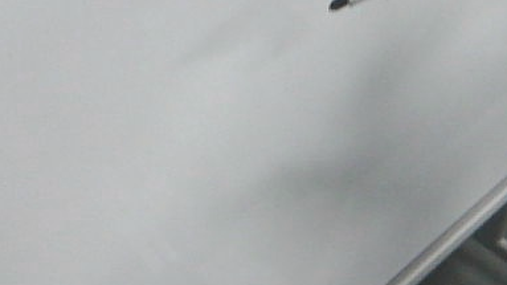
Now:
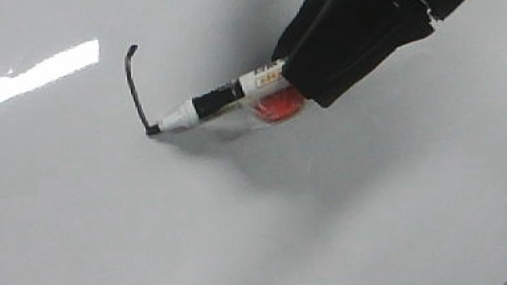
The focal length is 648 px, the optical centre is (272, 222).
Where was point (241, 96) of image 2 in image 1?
moved
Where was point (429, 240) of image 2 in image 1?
[413, 151]
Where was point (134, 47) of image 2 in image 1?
out of view
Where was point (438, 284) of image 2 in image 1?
[421, 198]
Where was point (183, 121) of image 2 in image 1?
moved
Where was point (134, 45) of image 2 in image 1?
out of view
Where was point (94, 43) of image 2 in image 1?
out of view
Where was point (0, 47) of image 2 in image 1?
out of view
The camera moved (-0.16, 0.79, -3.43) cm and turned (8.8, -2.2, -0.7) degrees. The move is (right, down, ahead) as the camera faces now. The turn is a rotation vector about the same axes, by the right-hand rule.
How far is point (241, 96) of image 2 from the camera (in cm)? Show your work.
Same point in image 1: it moved, so can't triangulate
Depth by eye ~ 34.3 cm
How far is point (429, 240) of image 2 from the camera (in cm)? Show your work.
Same point in image 1: (413, 151)
Lens distortion: small
Corrected for the turn = (413, 151) rotated by (-8.8, 2.2, 0.7) degrees = (439, 253)
Parallax in y = 253 - 240 = 13 px
Pixels from centre = 253 - 222 = 31 px
Depth = (focal length * move down - pixels from centre * move ahead) / parallax = (648 * 0.79 - 31 * (-3.43)) / 13 = (511.92 - (-106.33)) / 13 = 618.25 / 13 = 47.6 cm
